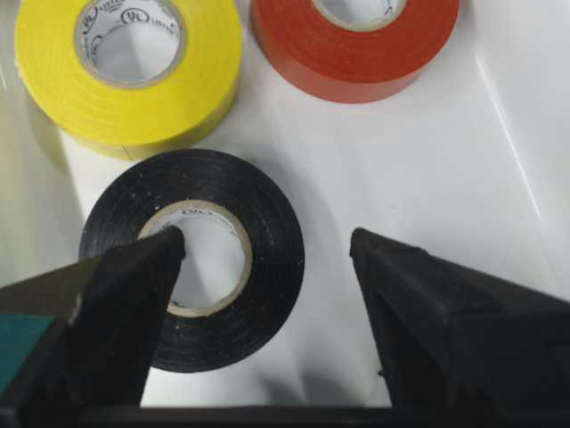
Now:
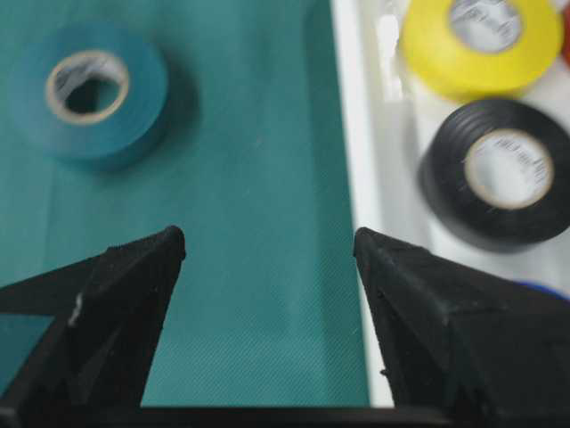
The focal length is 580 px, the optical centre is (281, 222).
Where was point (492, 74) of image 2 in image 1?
[148, 122]
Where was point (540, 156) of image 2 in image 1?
[233, 226]
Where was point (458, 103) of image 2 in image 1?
[128, 162]
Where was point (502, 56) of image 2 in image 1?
[160, 90]
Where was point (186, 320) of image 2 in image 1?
out of view
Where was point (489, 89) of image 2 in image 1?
[148, 145]
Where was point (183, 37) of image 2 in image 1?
out of view
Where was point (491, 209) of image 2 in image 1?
[175, 328]
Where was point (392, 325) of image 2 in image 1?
on the gripper
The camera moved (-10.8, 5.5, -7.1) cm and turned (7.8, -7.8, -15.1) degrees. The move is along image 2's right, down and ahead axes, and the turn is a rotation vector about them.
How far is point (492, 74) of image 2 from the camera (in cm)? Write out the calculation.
Same point in image 1: (148, 122)
Lens distortion: small
With the camera's turn undone = (148, 122) rotated by (-7.8, 7.8, 15.1) degrees = (249, 182)
Shift in x = 249 - 492 = -243 px
Pixels from centre = 249 - 281 = -32 px
Depth = (focal length * move right - pixels from centre * move ahead) / shift = (580 * (-10.8) - (-32) * (-7.1)) / (-243) = (-6264 - 227.2) / (-243) = -6491.2 / (-243) = 26.7 cm
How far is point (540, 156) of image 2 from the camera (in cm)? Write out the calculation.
Same point in image 1: (233, 226)
Lens distortion: small
With the camera's turn undone = (233, 226) rotated by (-7.8, 7.8, 15.1) degrees = (301, 302)
Shift in x = 301 - 540 = -239 px
Pixels from centre = 301 - 281 = 20 px
Depth = (focal length * move right - pixels from centre * move ahead) / shift = (580 * (-10.8) - 20 * (-7.1)) / (-239) = (-6264 - (-142)) / (-239) = -6122 / (-239) = 25.6 cm
